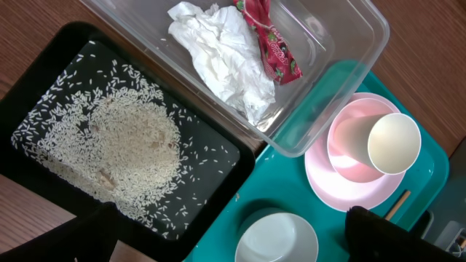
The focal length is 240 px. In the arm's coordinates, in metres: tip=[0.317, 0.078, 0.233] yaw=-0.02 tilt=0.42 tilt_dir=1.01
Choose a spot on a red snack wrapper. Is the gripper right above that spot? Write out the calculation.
Red snack wrapper: pixel (282, 69)
Spot straight below the gripper: (194, 139)
Error right in the image ≈ 0.103 m
Error up in the image ≈ 0.091 m
Image right, in the arm's axes = (cos(yaw), sin(yaw)) = (cos(-0.02), sin(-0.02)) = (1.000, -0.020)
Image up, in the arm's axes = (-sin(yaw), cos(yaw)) = (0.020, 1.000)
Move = error right · image right + error up · image up = 0.103 · (1.000, -0.020) + 0.091 · (0.020, 1.000) = (0.105, 0.089) m
New position = tip + move = (0.317, 0.078) + (0.105, 0.089) = (0.422, 0.167) m
Distance to move = √(0.105² + 0.089²) = 0.138 m
Lined up (within 0.02 m)? 0.138 ≥ 0.02, so no
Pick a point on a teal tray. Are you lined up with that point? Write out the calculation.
Teal tray: pixel (275, 188)
Spot straight below the gripper: (194, 139)
Error right in the image ≈ 0.122 m
Error up in the image ≈ -0.077 m
Image right, in the arm's axes = (cos(yaw), sin(yaw)) = (cos(-0.02), sin(-0.02)) = (1.000, -0.020)
Image up, in the arm's axes = (-sin(yaw), cos(yaw)) = (0.020, 1.000)
Move = error right · image right + error up · image up = 0.122 · (1.000, -0.020) + (-0.077) · (0.020, 1.000) = (0.120, -0.079) m
New position = tip + move = (0.317, 0.078) + (0.120, -0.079) = (0.437, -0.001) m
Distance to move = √(0.120² + (-0.079)²) = 0.144 m
Lined up (within 0.02 m)? 0.144 ≥ 0.02, so no
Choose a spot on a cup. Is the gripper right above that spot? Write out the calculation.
Cup: pixel (389, 138)
Spot straight below the gripper: (194, 139)
Error right in the image ≈ 0.244 m
Error up in the image ≈ 0.006 m
Image right, in the arm's axes = (cos(yaw), sin(yaw)) = (cos(-0.02), sin(-0.02)) = (1.000, -0.020)
Image up, in the arm's axes = (-sin(yaw), cos(yaw)) = (0.020, 1.000)
Move = error right · image right + error up · image up = 0.244 · (1.000, -0.020) + 0.006 · (0.020, 1.000) = (0.244, 0.001) m
New position = tip + move = (0.317, 0.078) + (0.244, 0.001) = (0.561, 0.079) m
Distance to move = √(0.244² + 0.001²) = 0.244 m
Lined up (within 0.02 m)? 0.244 ≥ 0.02, so no
